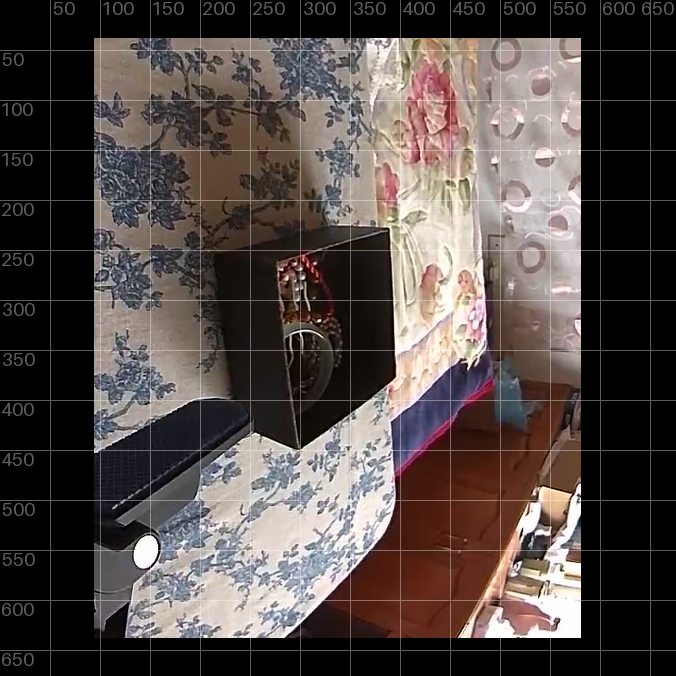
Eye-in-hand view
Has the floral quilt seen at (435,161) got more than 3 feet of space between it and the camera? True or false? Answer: true
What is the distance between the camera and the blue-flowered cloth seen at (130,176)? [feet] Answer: about 0.8 feet
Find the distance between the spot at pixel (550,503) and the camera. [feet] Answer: about 5.6 feet
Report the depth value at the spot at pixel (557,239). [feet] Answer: about 6.5 feet
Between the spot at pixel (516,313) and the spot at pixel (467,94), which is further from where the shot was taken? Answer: the spot at pixel (516,313)
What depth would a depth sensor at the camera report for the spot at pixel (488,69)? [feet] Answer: about 5.9 feet
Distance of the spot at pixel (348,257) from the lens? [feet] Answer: about 1.2 feet
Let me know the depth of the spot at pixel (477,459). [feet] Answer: about 6.2 feet
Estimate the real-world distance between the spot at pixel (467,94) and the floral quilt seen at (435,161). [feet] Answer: about 1.0 feet
